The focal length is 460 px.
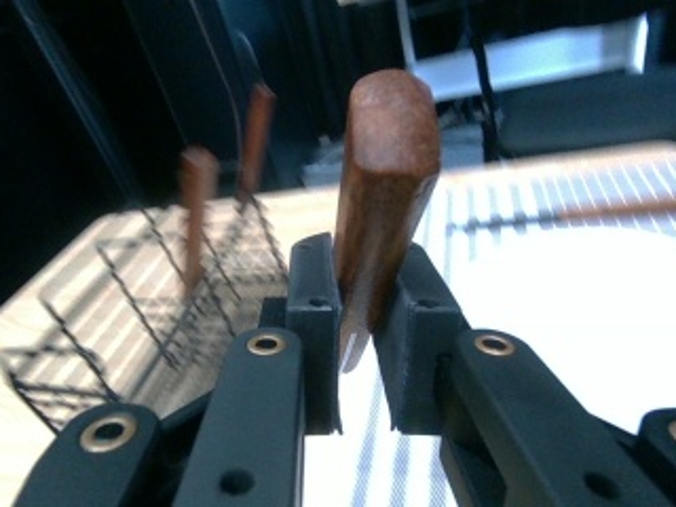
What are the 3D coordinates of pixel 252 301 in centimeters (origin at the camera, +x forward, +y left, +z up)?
(45.4, 8.6, -4.7)

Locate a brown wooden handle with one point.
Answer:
[385, 191]

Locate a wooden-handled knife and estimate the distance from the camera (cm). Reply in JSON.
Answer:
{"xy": [569, 216], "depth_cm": 44.1}

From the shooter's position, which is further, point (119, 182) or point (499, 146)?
point (119, 182)

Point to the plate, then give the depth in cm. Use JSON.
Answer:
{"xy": [601, 307], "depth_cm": 34.5}

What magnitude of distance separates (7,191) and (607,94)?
1.52 m

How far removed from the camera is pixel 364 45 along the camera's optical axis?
216.2 centimetres

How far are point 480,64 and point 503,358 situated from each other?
3.443ft

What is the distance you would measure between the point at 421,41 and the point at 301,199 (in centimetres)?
171.3

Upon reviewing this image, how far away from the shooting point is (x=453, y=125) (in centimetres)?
221.5

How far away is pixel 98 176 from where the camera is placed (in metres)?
1.48

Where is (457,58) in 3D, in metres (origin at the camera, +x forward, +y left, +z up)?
(1.807, -0.459, 0.758)

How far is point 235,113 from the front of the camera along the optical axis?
1.52 meters

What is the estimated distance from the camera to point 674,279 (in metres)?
0.35

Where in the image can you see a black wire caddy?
[146, 294]

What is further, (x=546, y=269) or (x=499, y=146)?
(x=499, y=146)

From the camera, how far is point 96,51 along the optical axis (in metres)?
1.40

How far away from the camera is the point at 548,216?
45.3 centimetres

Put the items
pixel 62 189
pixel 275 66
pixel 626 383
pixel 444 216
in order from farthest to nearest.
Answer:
pixel 275 66
pixel 62 189
pixel 444 216
pixel 626 383

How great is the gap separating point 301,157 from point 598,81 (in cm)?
120.8

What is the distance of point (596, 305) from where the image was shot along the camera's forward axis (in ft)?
1.14
